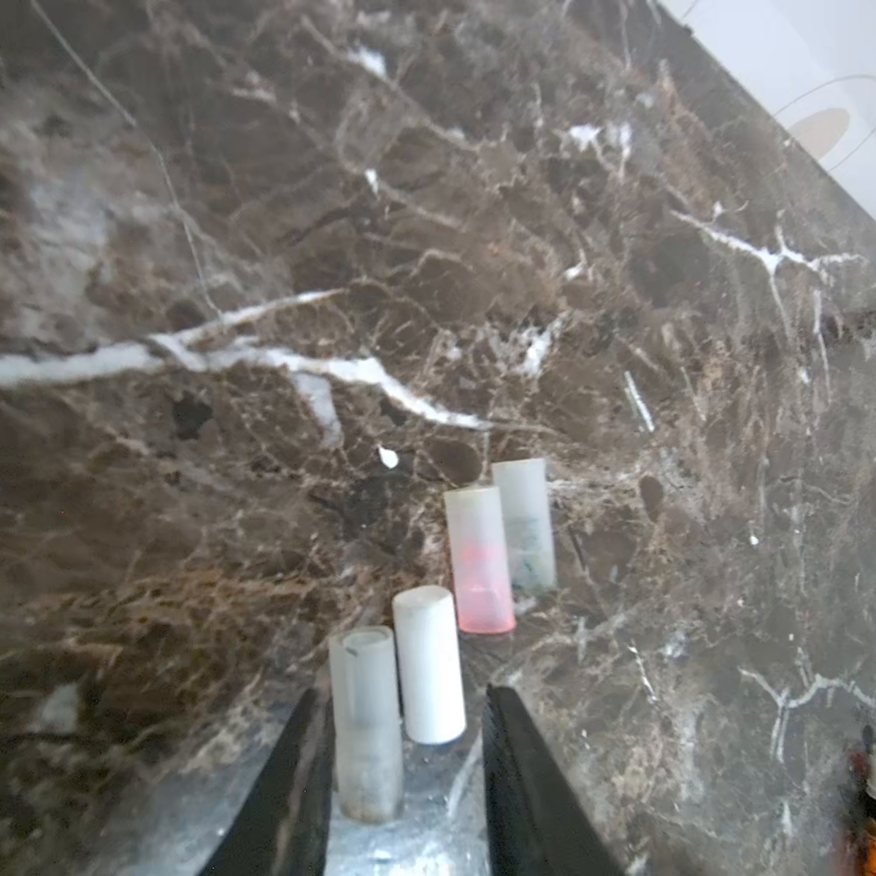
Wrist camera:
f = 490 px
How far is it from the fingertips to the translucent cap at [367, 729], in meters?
Approx. 0.021 m.
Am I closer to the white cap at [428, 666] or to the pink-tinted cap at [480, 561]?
The white cap.
